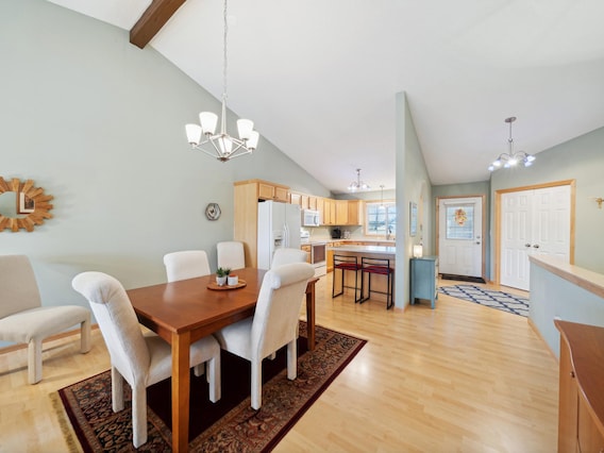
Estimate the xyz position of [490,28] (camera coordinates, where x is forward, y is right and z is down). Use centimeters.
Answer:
(247, 180, -191)

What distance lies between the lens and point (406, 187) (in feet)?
12.2

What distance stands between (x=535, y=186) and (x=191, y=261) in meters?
6.03

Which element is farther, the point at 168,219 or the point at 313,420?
the point at 168,219

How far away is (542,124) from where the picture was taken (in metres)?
3.86

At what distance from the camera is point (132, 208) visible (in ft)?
10.2

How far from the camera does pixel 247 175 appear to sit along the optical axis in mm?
4642

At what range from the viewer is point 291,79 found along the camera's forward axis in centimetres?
352

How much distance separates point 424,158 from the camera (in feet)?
18.1

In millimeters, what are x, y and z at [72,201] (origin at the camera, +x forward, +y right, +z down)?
(2639, -2596, -285)

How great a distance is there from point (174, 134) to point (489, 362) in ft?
15.2

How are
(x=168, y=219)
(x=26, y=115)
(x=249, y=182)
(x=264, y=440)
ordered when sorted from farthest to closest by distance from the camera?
1. (x=249, y=182)
2. (x=168, y=219)
3. (x=26, y=115)
4. (x=264, y=440)

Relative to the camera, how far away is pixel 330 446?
142 cm

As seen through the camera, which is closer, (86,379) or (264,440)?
(264,440)

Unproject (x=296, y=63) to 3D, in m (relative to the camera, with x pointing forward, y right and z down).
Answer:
(3.25, -0.09, -2.16)

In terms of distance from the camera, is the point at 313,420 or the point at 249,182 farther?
the point at 249,182

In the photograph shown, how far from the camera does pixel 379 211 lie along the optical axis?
7303mm

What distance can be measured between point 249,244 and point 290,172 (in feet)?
7.18

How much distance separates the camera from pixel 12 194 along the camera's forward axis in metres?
2.28

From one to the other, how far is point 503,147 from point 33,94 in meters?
6.74

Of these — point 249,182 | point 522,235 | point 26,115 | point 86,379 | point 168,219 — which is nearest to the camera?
point 86,379

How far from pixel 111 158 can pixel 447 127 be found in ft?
16.3

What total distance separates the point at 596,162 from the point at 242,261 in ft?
18.3
